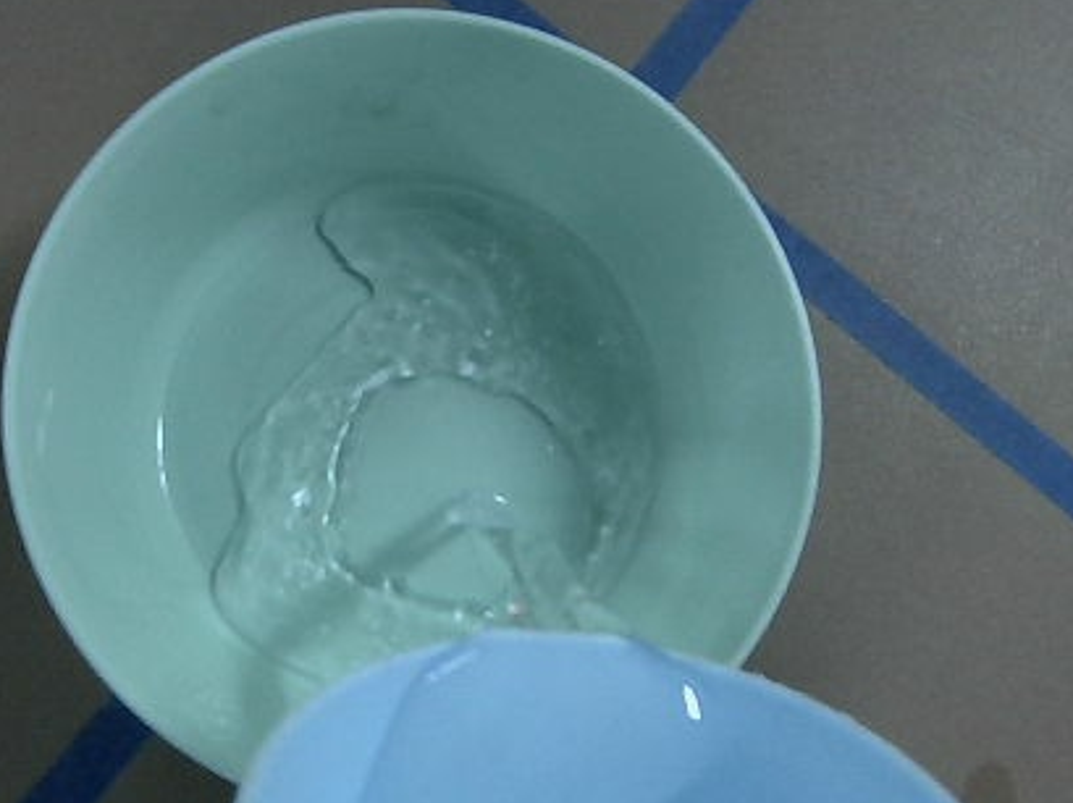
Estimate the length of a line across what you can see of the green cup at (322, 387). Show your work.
Physical size ≈ 12.0 cm
Endpoints: (6, 459), (792, 280)
Size in pixels = sqrt((792 - 6)^2 + (459 - 280)^2) = 806 px
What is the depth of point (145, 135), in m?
0.177
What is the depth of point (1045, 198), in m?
0.243
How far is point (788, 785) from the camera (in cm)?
14.8
